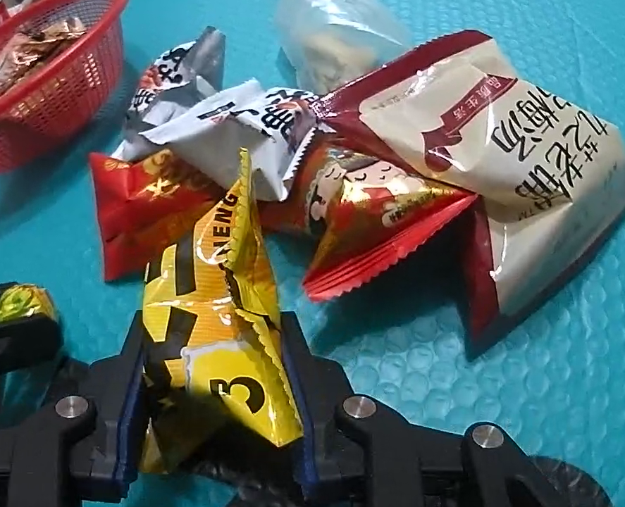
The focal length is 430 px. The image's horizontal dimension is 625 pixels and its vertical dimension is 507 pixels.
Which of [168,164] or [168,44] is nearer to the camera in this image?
[168,164]

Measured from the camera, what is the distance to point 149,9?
0.29m

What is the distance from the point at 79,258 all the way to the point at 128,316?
0.04m

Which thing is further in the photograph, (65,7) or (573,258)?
(65,7)

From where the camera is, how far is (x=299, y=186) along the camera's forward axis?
0.13 meters

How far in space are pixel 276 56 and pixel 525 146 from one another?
16.1 centimetres

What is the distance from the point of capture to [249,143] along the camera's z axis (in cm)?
13.9

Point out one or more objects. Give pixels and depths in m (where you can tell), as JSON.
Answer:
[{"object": "clear plastic pouch", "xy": [331, 24]}, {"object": "yellow snack packet", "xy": [218, 313], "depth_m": 0.096}]

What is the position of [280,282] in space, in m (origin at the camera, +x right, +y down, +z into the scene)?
(-0.011, 0.010, 0.148)

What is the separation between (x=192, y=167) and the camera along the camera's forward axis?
150mm

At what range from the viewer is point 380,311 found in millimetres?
136

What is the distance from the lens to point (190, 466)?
4.60 inches

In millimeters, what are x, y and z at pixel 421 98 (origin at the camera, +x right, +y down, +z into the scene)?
(36, -47, 129)

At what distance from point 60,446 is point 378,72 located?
0.459 ft

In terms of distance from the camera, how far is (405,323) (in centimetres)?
13.3

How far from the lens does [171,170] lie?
151mm

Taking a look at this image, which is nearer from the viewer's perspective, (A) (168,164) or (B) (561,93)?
(A) (168,164)

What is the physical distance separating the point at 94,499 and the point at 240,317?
2.00 inches
